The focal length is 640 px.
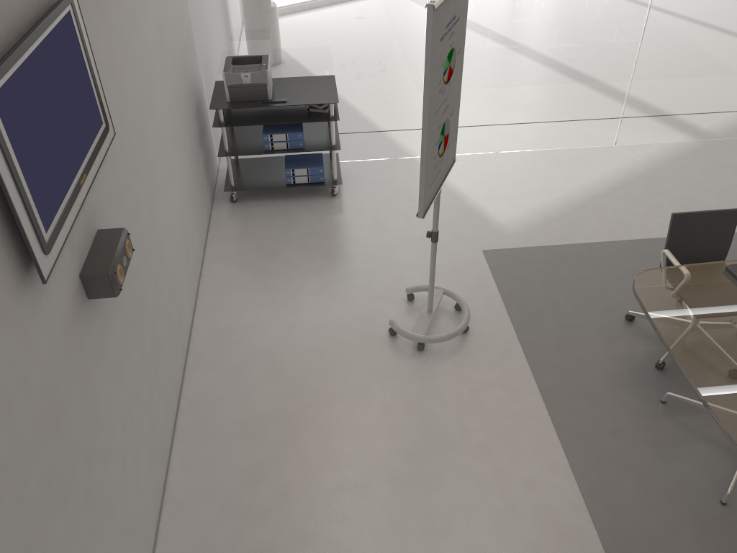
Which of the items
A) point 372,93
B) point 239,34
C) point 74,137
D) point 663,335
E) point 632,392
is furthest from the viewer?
point 372,93

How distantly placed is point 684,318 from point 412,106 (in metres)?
3.26

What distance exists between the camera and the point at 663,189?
5.48 metres

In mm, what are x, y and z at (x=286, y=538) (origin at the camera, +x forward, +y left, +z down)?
(3042, 393, 1247)

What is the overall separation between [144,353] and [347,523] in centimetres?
128

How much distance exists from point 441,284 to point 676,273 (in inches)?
62.2

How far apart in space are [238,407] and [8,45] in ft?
7.53

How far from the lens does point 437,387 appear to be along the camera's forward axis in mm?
3768

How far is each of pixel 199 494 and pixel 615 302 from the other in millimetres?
2911

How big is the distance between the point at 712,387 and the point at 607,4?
3715 millimetres

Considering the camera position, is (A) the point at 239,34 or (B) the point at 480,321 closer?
(B) the point at 480,321

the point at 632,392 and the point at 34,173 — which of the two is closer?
the point at 34,173

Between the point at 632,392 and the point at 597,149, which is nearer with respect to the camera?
the point at 632,392

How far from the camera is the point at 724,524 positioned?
306 centimetres

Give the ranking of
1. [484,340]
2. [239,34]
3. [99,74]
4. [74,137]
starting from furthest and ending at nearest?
[239,34] → [484,340] → [99,74] → [74,137]

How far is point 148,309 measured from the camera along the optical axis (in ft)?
10.6

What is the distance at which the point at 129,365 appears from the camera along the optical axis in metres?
2.84

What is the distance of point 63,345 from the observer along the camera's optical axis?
7.07ft

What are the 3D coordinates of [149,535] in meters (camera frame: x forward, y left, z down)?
(2.96, 1.02, 1.20)

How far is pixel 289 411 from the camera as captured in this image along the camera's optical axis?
11.9 feet

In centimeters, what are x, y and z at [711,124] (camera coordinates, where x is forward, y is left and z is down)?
(608, -326, -145)

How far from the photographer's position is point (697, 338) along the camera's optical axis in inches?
120

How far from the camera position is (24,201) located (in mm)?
1814
